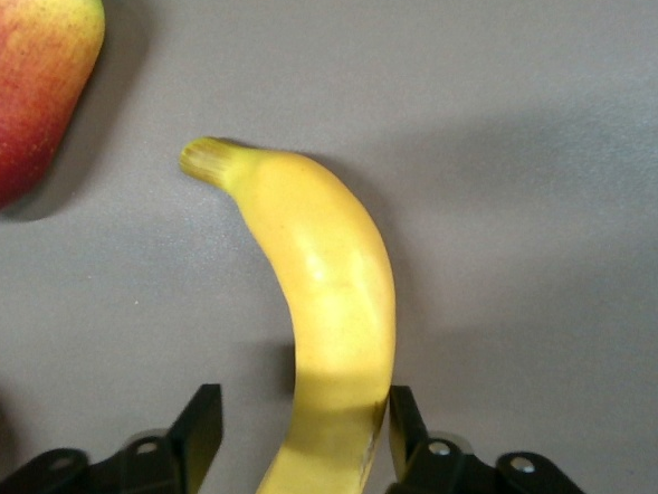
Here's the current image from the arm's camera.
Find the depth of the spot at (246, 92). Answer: Approx. 17 centimeters.
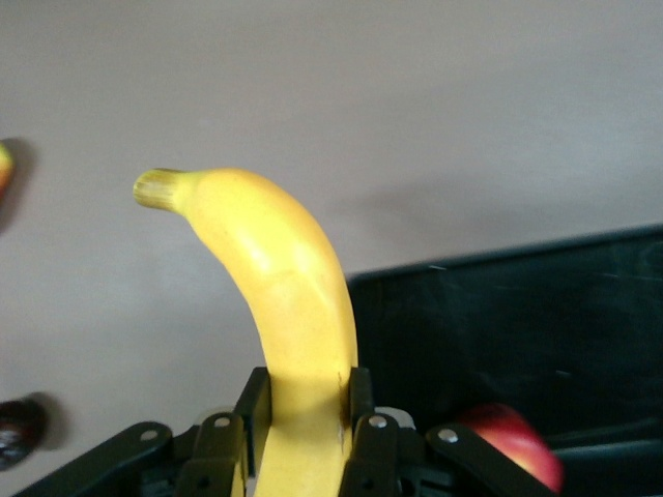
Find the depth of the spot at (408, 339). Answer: Approx. 35 centimeters.
